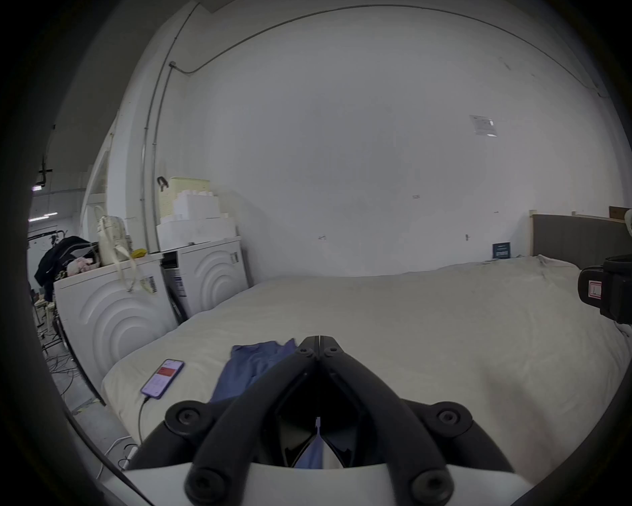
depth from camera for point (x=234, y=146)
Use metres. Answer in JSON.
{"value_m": 1.348}
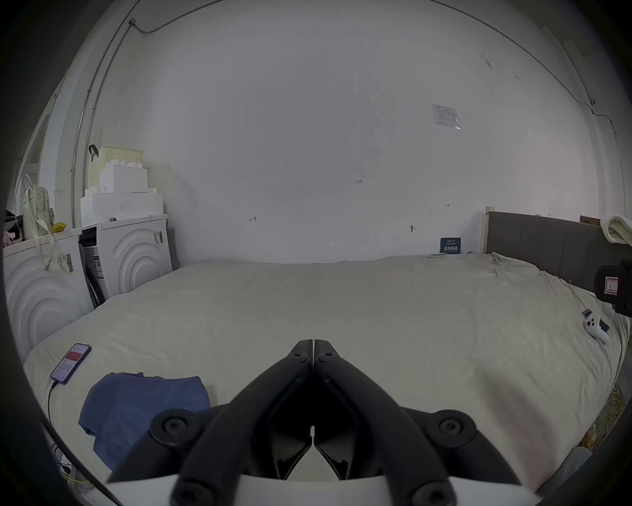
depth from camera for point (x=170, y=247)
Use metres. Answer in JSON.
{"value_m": 1.242}
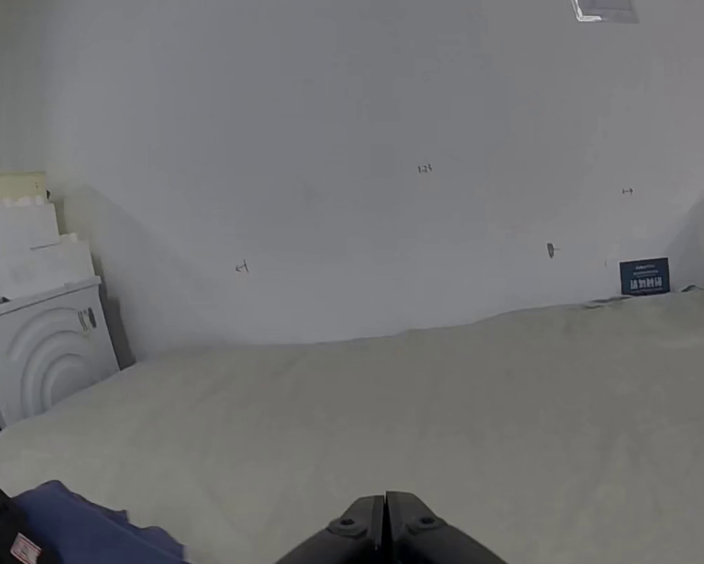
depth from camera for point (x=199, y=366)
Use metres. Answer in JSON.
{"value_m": 1.114}
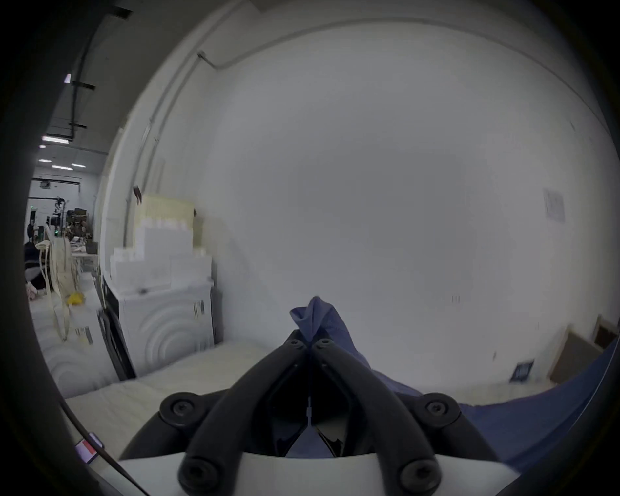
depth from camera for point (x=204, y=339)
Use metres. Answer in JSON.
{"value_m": 0.908}
